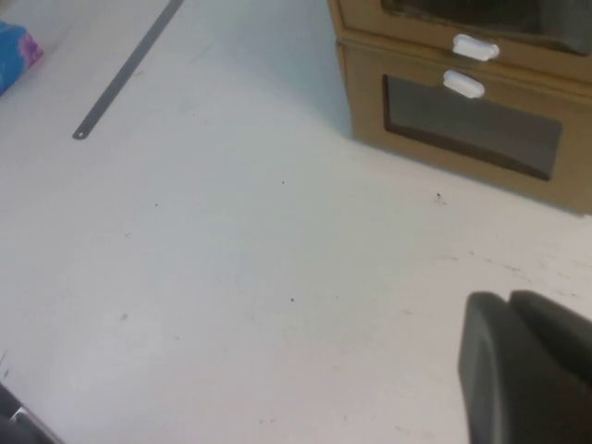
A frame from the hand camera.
Input: Along the viewing direction, how far away is the grey strip at 130,69 (millimeters)? A rough figure will do.
Output: approx. 922 mm
Input: Estimate the real-world distance between pixel 183,35 and the grey strip at 130,69. (Unit: millimeters) A rough figure will do.
Output: approx. 105 mm
Input: Estimate how far pixel 376,181 lies from pixel 131,130 in the physical scene. (Unit: millimeters) A rough figure will do.
Output: approx. 391 mm
